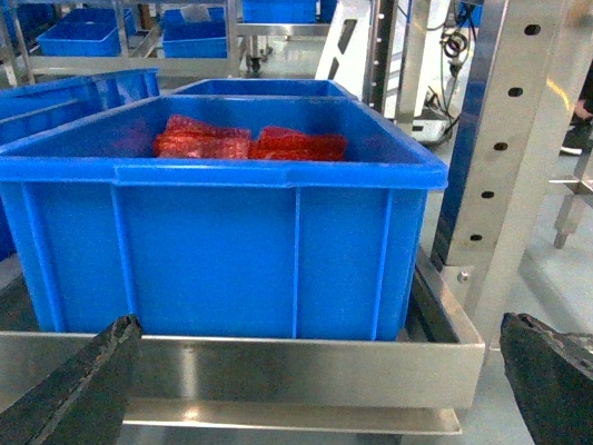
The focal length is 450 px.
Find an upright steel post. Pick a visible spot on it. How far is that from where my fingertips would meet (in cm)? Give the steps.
Where the fingertips would meet: at (317, 333), depth ≈ 10.1 cm
Upright steel post: at (492, 124), depth ≈ 40.4 cm
Forward = object depth − fingertip depth = 40.4 − 10.1 = 30.3 cm
Right of the fingertips ≈ 18.6 cm
Down from the fingertips ≈ -12.2 cm
Distance = √(forward² + right² + down²) = √(30.3² + 18.6² + (-12.2)²) = 37.6 cm
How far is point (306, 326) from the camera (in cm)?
37.5
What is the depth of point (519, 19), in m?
0.359
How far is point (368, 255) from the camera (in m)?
0.346
